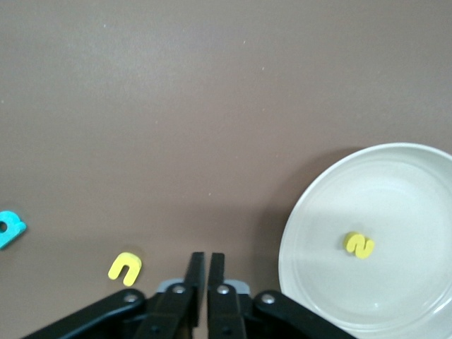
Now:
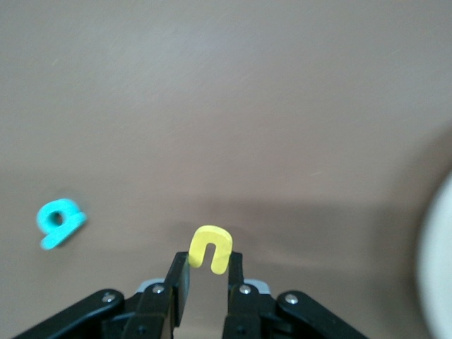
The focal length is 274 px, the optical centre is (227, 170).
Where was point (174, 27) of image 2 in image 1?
[101, 80]
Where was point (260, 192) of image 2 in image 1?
[168, 206]
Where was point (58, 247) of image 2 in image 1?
[2, 250]
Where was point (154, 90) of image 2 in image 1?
[84, 127]
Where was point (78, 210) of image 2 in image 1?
[19, 220]
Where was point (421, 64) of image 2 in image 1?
[283, 116]
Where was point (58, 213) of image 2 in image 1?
[2, 222]
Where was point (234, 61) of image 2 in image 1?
[147, 108]
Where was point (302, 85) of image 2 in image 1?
[198, 128]
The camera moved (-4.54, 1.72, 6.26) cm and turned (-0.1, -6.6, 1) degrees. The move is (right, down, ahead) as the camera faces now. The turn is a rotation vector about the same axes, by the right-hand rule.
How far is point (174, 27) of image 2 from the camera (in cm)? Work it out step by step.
Same point in image 1: (101, 80)
Lens distortion: small
Corrected for the turn = (101, 80) rotated by (0.1, 6.6, -1) degrees = (136, 85)
Parallax in y = 85 - 27 = 58 px
Pixels from centre = 85 - 170 = -85 px
Depth = (focal length * move down - pixels from centre * move ahead) / parallax = (274 * 1.72 - (-85) * 6.26) / 58 = (471.28 - (-532.1)) / 58 = 1003.38 / 58 = 17.3 cm
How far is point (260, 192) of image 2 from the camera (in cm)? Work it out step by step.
Same point in image 1: (168, 206)
Lens distortion: small
Corrected for the turn = (168, 206) rotated by (0.1, 6.6, -1) degrees = (201, 206)
Parallax in x = 201 - 260 = -59 px
Pixels from centre = 201 - 227 = -26 px
Depth = (focal length * move right - pixels from centre * move ahead) / parallax = (274 * (-4.54) - (-26) * 6.26) / (-59) = (-1243.96 - (-162.76)) / (-59) = -1081.2 / (-59) = 18.3 cm
